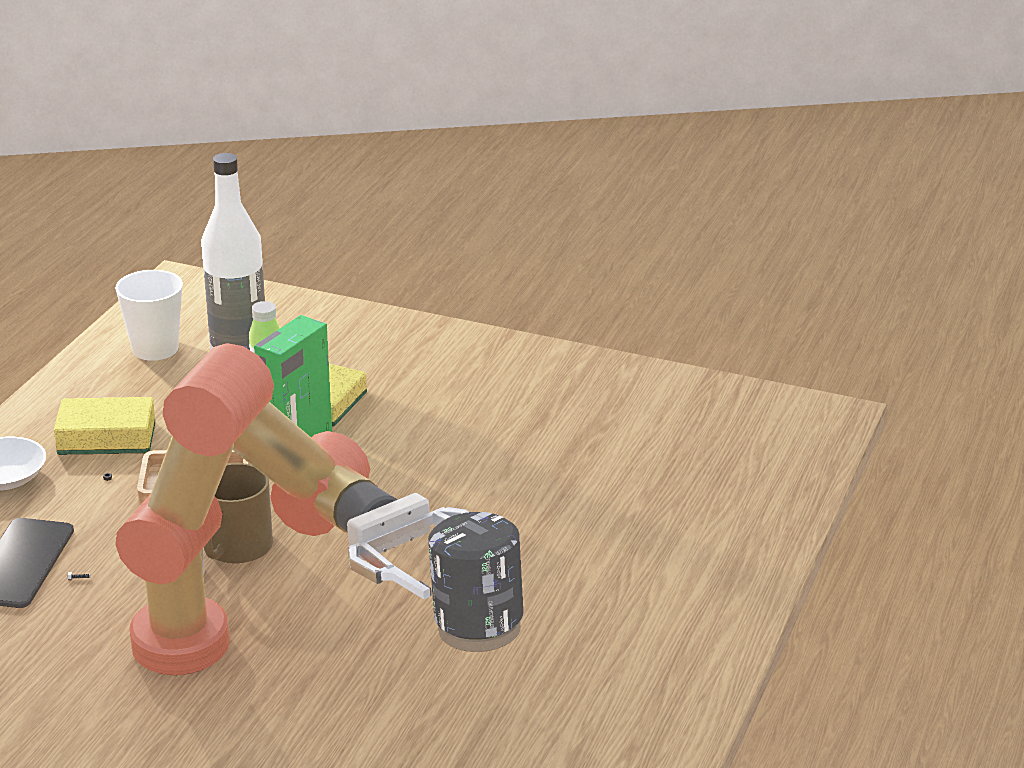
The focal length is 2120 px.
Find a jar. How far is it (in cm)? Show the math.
Position in the image: (476, 581)
Edge pixels: (472, 512), (480, 651)
Apparent size = √((480 - 472)² + (651 - 512)²) = 139 px
Physical size ≈ 13.7 cm
Depth = focal length × physical size / apparent size = 2120 × 13.7 / 139 = 208.9 cm
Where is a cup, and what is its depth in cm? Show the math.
Position in the image: (151, 312)
Edge pixels: (149, 270), (149, 359)
Apparent size = 359 - 270 = 89 px
Physical size ≈ 12.1 cm
Depth = focal length × physical size / apparent size = 2120 × 12.1 / 89 = 288.2 cm
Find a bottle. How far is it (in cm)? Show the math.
Position in the image: (231, 260)
Edge pixels: (202, 254), (261, 249)
Apparent size = √((261 - 202)² + (254 - 249)²) = 59 px
Physical size ≈ 7.5 cm
Depth = focal length × physical size / apparent size = 2120 × 7.5 / 59 = 269.5 cm
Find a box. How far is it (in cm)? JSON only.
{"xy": [300, 373], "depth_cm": 256.0}
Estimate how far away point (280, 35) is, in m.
5.237
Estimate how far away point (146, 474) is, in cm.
256.7
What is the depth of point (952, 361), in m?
4.446
